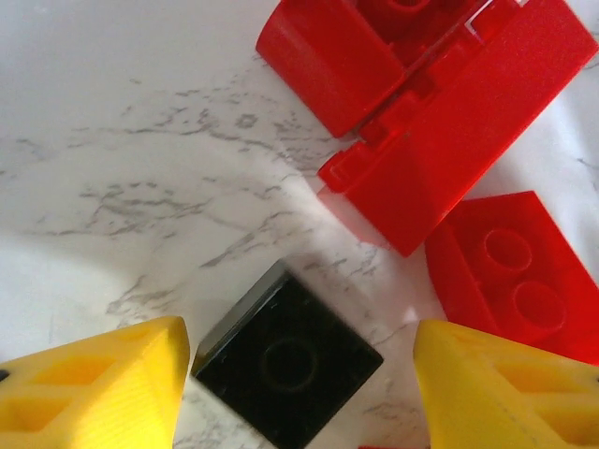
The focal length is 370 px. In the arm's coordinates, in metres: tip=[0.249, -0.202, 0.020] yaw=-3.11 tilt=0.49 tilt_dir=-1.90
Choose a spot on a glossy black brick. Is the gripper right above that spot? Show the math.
Glossy black brick: at (285, 369)
Where the gripper would land: (301, 337)
Error right in the picture ~ -0.006 m
Error up in the picture ~ -0.004 m
Picture right, in the arm's axes = (cos(yaw), sin(yaw)) = (cos(-3.11), sin(-3.11)) = (-1.000, -0.032)
Picture up, in the arm's axes = (-sin(yaw), cos(yaw)) = (0.032, -1.000)
Move = error right * picture right + error up * picture up = -0.006 * (-1.000, -0.032) + (-0.004) * (0.032, -1.000) = (0.006, 0.004) m
New position = tip + move = (0.249, -0.202) + (0.006, 0.004) = (0.255, -0.198) m
Length of the move = sqrt(0.006**2 + 0.004**2) = 0.007 m
Lined up (within 0.02 m)? 0.007 < 0.02, so yes
